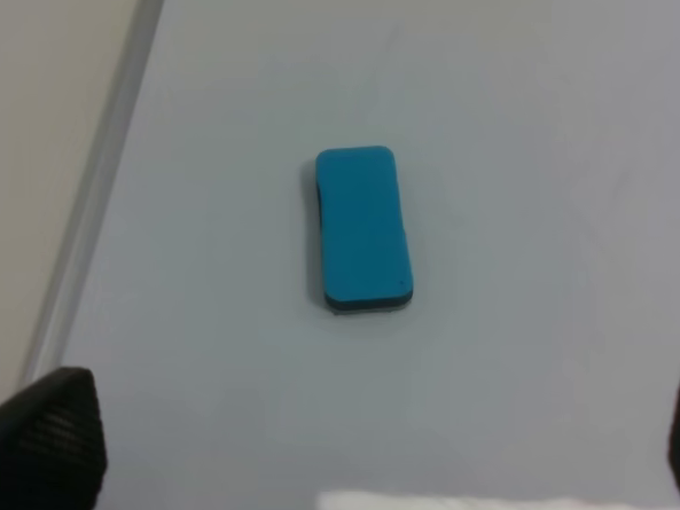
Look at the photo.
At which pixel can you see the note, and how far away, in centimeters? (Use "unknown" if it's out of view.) unknown
